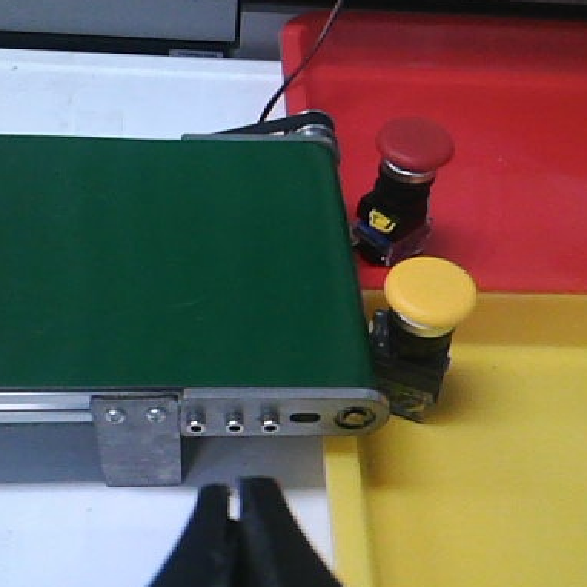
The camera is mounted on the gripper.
Give me the width of the red button at (412, 143), please. (in inches) ~1.4 in.
The yellow cap at (429, 289) less wide than 0.66 in? (yes/no) No.
quick check: the red button at (412, 143) or the red tray at (586, 183) closer to cam? The red button.
Could you work out the distance between the yellow tray at (535, 537) and the yellow cap at (429, 289)? (in inches) ~4.6 in.
distance camera the yellow tray at (535, 537)
(in inches) ~12.9 in.
Depth estimate for the yellow cap at (429, 289), please. (in inches) ~12.3 in.
